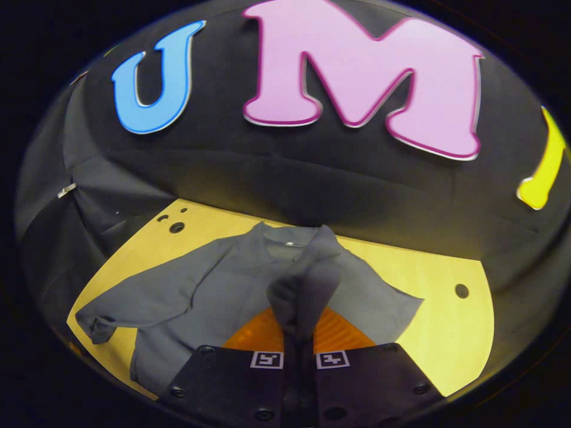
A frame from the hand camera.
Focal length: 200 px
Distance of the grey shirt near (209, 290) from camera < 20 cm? no
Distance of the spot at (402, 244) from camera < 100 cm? yes
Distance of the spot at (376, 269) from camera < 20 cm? no
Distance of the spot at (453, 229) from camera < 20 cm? no
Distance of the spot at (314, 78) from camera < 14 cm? no
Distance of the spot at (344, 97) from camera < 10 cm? no
